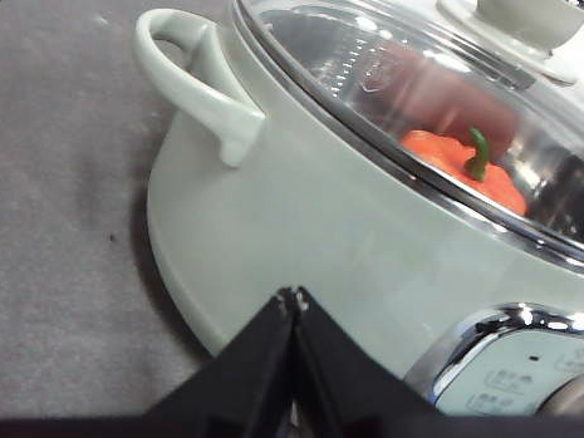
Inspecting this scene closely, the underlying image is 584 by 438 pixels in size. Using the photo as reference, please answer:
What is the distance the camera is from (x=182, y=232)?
0.769 feet

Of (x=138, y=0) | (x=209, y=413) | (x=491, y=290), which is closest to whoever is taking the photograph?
(x=209, y=413)

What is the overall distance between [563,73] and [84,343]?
22.5cm

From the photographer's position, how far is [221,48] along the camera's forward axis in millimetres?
221

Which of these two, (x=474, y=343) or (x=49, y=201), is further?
(x=49, y=201)

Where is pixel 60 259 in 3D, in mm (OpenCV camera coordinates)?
(-107, 19, 266)

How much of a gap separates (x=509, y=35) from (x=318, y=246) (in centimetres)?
12.3

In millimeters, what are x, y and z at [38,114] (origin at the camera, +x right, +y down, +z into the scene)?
(-151, -62, 339)

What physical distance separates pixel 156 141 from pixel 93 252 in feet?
0.377

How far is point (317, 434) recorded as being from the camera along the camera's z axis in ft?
0.308

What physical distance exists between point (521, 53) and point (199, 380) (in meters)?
0.196

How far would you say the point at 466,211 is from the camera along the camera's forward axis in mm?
171

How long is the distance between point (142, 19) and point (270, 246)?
0.095 m

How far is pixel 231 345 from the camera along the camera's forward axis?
101mm

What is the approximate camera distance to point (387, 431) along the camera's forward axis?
56 millimetres

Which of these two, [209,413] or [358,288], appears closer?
[209,413]

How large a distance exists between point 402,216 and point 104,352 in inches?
5.57

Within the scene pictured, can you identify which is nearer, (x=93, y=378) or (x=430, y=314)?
(x=430, y=314)

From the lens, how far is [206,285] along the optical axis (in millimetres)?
227

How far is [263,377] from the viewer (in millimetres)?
90

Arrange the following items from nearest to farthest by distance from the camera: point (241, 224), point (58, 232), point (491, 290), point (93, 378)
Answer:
point (491, 290), point (241, 224), point (93, 378), point (58, 232)

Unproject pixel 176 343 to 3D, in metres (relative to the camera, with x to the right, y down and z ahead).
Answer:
(-0.052, 0.056, 0.260)

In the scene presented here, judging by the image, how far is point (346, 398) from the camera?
0.084 metres
